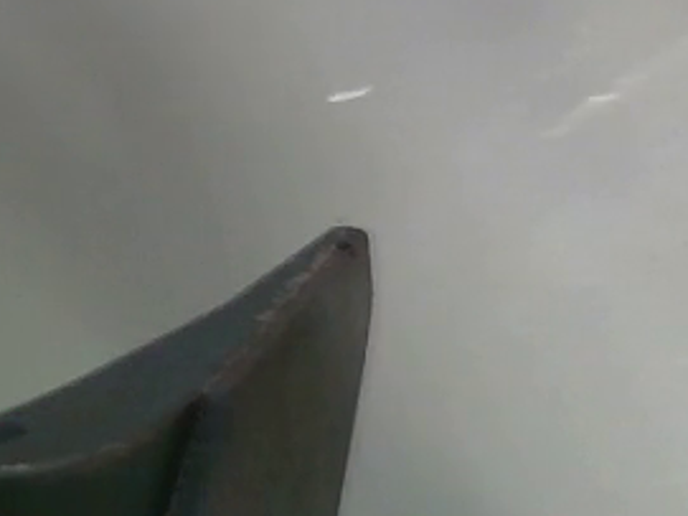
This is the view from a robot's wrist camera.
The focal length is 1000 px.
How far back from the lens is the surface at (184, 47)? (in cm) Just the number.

26.5

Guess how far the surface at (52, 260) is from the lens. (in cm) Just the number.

29.3

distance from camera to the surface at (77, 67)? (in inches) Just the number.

10.6

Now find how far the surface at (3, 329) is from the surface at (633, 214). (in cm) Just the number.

18.0

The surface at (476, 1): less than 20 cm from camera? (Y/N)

N.

